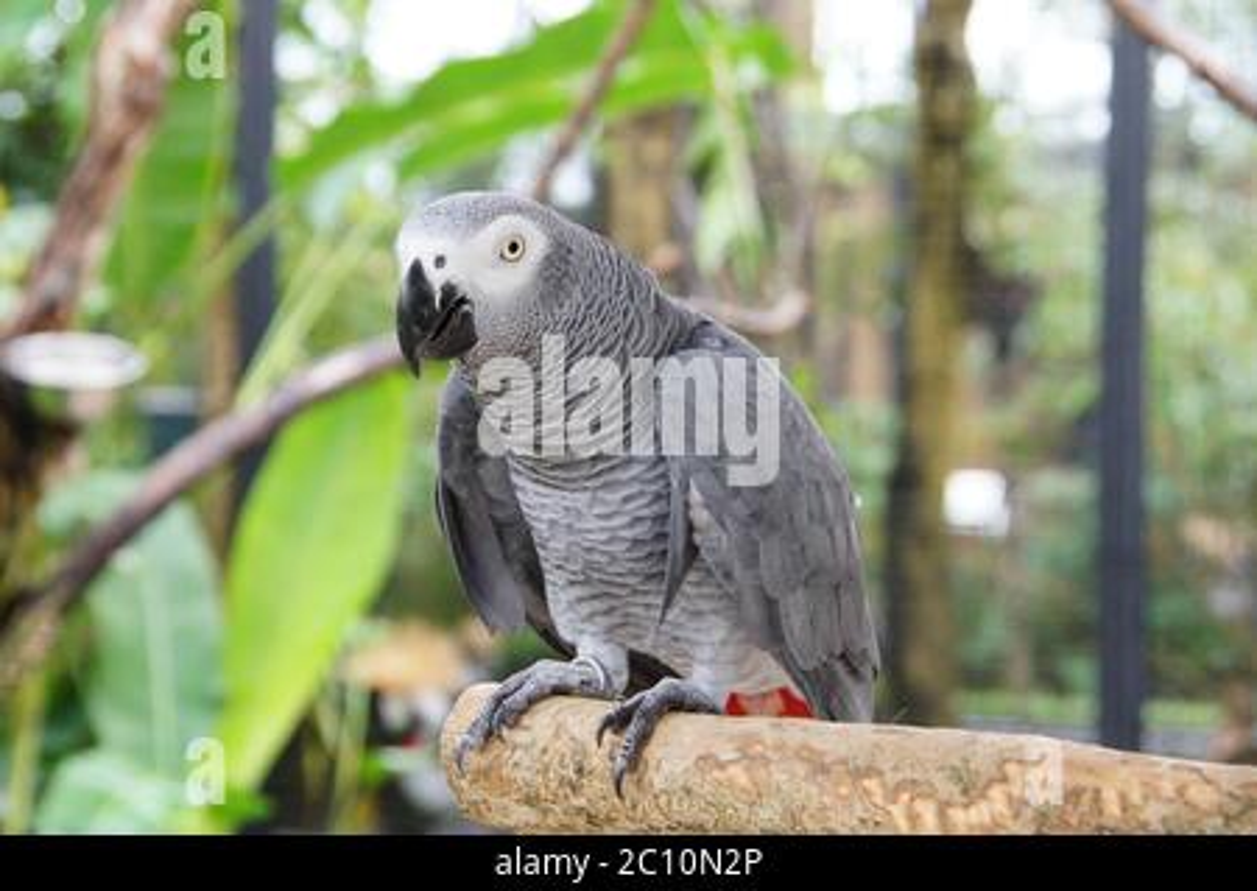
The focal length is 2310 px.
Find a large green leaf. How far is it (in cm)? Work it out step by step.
Pixel: (308, 562)
Opposite edges: (230, 783), (384, 378)
Size in the image = √((384 − 230)² + (783 − 378)²) = 433 px
Physical size ≈ 33.4 cm
Depth = focal length × physical size ÷ size in the image = 2310 × 33.4 ÷ 433 = 178.2 cm
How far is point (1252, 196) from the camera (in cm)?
184.6
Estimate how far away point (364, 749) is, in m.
1.936
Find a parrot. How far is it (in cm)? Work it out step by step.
Pixel: (638, 512)
Opposite edges: (425, 205), (789, 713)
Size in the image = √((789 − 425)² + (713 − 205)²) = 625 px
Physical size ≈ 27.0 cm
Depth = focal length × physical size ÷ size in the image = 2310 × 27.0 ÷ 625 = 99.8 cm
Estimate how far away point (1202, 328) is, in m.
1.823
